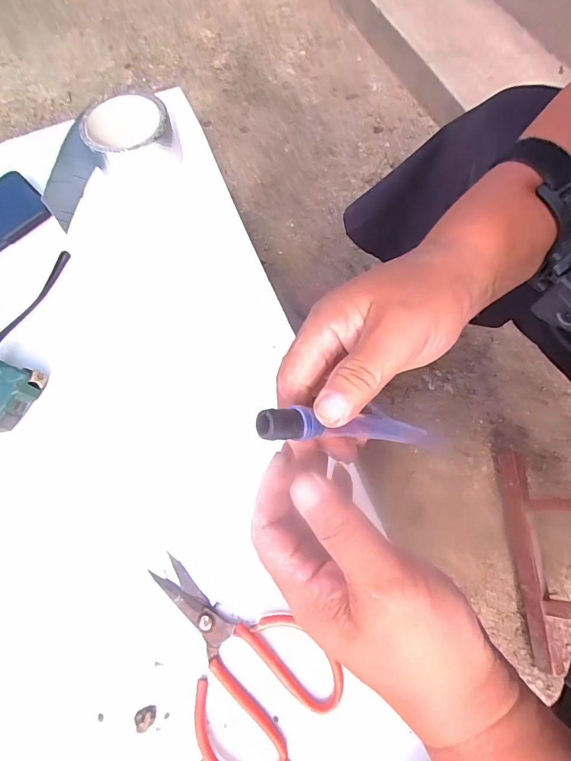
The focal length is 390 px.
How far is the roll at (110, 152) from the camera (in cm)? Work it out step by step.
Opposite edges: (41, 197), (168, 112)
True size ≈ 16.4 cm
Size in pixels = sqrt((168 - 41)^2 + (197 - 112)^2) = 153 px
Depth = focal length * true size / size in pixels = 390 * 16.4 / 153 = 41.8 cm
